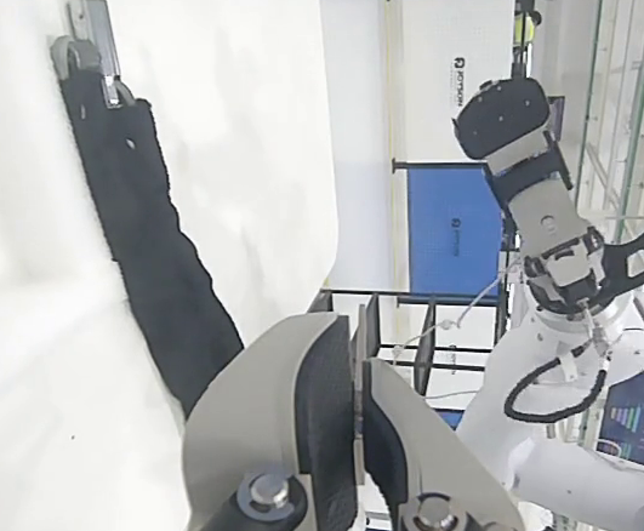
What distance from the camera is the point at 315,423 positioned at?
0.345 ft

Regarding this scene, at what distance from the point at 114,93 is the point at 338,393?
26.5cm

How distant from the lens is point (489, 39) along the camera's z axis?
4.399 metres

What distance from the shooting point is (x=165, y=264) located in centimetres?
37.1

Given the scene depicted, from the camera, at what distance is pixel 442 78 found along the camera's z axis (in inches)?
180.58

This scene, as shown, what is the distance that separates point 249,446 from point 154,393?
1.015ft

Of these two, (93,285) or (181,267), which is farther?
(181,267)

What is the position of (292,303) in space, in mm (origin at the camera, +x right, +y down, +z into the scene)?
(-32, 43, 651)

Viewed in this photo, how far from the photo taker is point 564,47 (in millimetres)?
4845

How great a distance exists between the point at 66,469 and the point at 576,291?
33.6cm

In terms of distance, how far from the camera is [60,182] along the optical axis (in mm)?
233

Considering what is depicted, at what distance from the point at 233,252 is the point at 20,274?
0.270 metres

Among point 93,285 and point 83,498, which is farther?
point 83,498

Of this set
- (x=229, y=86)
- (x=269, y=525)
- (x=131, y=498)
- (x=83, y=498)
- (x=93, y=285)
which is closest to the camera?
(x=269, y=525)

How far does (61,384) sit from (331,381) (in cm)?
23.2

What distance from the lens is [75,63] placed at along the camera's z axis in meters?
0.301

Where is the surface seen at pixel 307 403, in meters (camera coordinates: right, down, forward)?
(-0.003, 0.025, 0.104)

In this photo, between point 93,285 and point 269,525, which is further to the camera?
point 93,285

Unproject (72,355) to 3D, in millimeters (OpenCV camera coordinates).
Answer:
(-133, 48, 308)

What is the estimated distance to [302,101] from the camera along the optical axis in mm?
673

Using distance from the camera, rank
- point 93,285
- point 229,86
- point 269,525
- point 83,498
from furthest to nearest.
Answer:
point 229,86 > point 83,498 > point 93,285 > point 269,525

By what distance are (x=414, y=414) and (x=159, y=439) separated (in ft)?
1.042

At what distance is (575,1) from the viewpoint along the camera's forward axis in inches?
184.38
